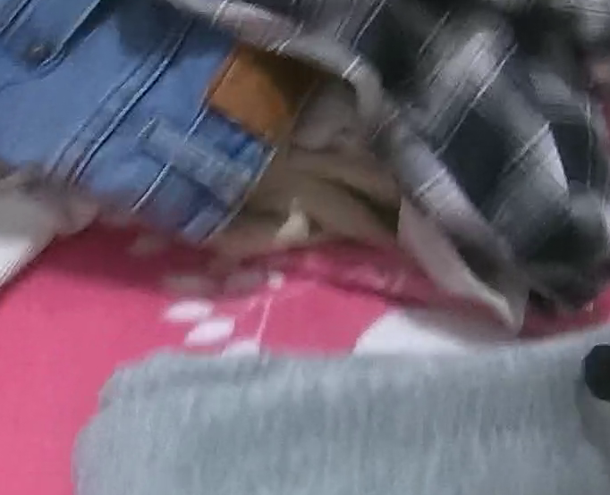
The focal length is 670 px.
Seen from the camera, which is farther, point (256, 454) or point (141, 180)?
point (141, 180)

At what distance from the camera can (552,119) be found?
0.895 feet

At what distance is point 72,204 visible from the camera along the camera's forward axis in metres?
0.291

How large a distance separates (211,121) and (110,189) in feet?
0.162

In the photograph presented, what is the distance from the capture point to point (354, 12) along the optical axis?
0.253 metres

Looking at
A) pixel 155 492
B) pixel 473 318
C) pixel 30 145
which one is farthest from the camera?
pixel 473 318

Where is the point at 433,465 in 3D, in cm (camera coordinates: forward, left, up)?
(18.2, -3.8, -6.1)

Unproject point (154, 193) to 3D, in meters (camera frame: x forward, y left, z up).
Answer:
(0.261, 0.059, 0.022)

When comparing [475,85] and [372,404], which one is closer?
[372,404]

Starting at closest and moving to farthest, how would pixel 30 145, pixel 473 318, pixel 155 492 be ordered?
pixel 155 492
pixel 30 145
pixel 473 318

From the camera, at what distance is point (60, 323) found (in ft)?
0.859

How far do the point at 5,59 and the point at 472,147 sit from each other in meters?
0.195

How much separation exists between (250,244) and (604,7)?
208 mm

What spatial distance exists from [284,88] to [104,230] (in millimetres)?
111

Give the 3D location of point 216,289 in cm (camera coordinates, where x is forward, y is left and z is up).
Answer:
(29.5, 3.9, -1.9)

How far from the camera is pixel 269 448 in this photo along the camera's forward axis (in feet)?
0.578

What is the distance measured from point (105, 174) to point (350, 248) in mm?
124

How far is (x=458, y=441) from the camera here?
188 mm

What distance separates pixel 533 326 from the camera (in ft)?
1.027

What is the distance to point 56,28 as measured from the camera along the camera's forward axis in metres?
0.262

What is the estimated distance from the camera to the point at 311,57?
0.260m

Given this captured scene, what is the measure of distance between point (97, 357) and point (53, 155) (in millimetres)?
83

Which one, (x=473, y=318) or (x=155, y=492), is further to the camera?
(x=473, y=318)
